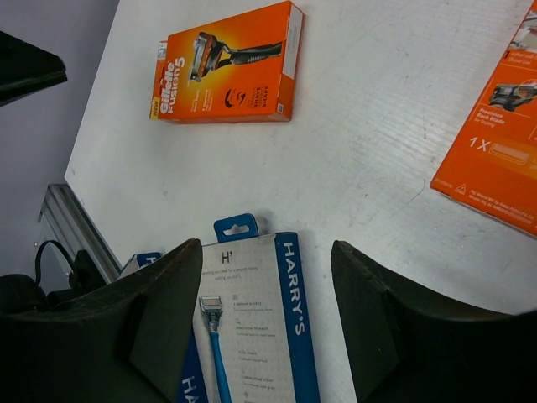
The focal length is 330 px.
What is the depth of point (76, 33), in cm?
53.8
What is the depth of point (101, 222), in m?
0.508
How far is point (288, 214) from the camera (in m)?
0.298
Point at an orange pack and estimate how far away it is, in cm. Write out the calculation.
Pixel: (226, 70)
Edges: (226, 19), (228, 122)
Span in the image = sqrt((228 - 226)^2 + (122 - 19)^2) = 103 px
Physical span: about 10.2 cm
Depth = focal length * physical span / span in the image = 330 * 10.2 / 103 = 32.7 cm
